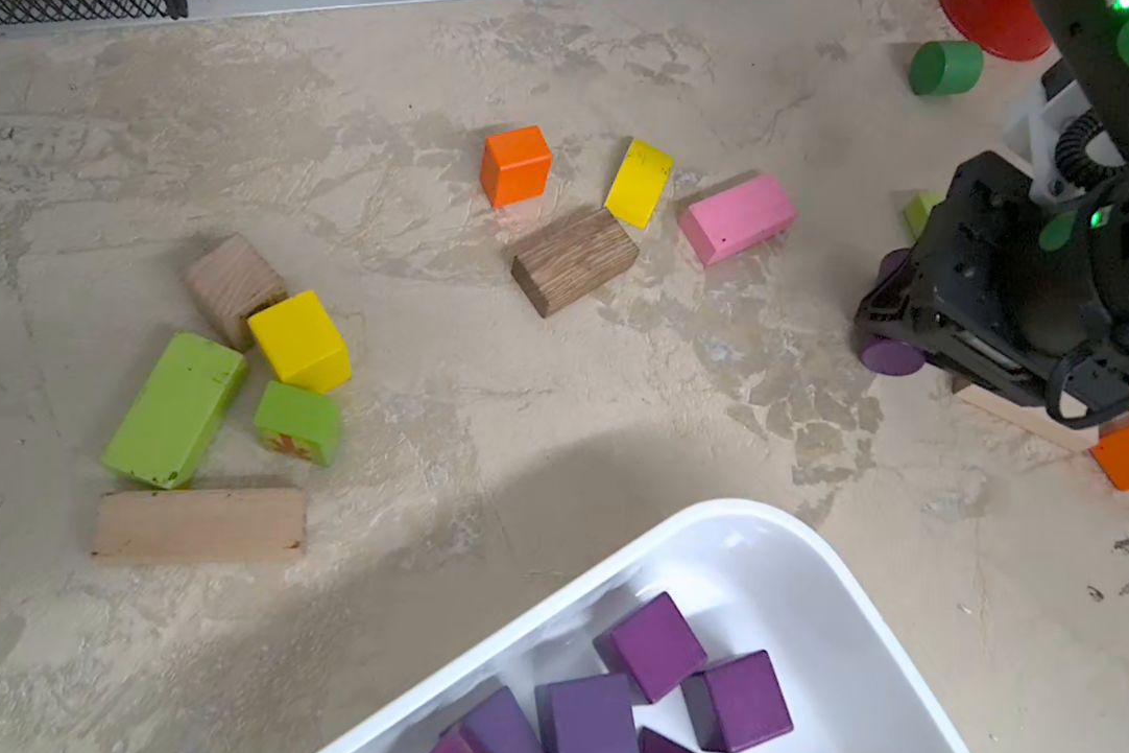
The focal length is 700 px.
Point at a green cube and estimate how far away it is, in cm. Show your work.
Position in the image: (296, 419)
Opposite edges: (256, 408), (342, 436)
Span in the image = sqrt((342 - 256)**2 + (436 - 408)**2) = 90 px
True span ~ 3.4 cm
Depth = focal length * true span / span in the image = 700 * 3.4 / 90 = 26.4 cm
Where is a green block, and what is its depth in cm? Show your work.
Position in the image: (171, 423)
Opposite edges: (141, 393), (214, 433)
Span in the image = sqrt((214 - 141)**2 + (433 - 393)**2) = 83 px
True span ~ 3.3 cm
Depth = focal length * true span / span in the image = 700 * 3.3 / 83 = 27.8 cm
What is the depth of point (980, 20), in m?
0.48
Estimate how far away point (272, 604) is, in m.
0.28
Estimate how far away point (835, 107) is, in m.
0.44
